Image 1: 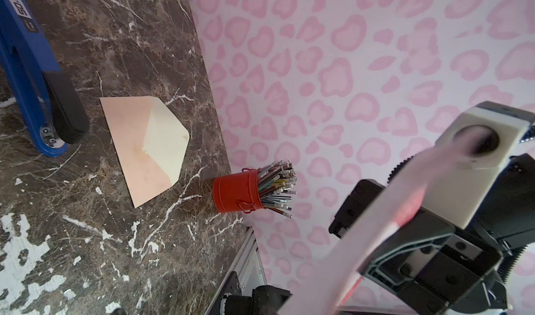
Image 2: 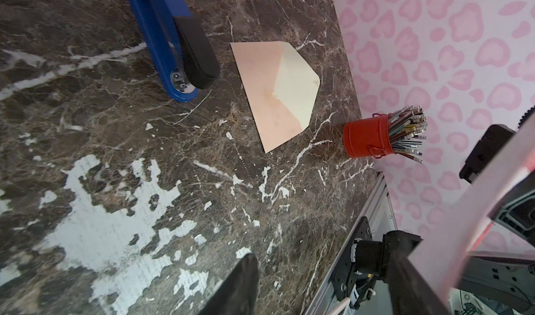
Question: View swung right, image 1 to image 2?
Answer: No

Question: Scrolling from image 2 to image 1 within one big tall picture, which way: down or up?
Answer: Up

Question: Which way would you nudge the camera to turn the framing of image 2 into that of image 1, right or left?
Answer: Right

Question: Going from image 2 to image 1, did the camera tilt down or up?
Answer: Up

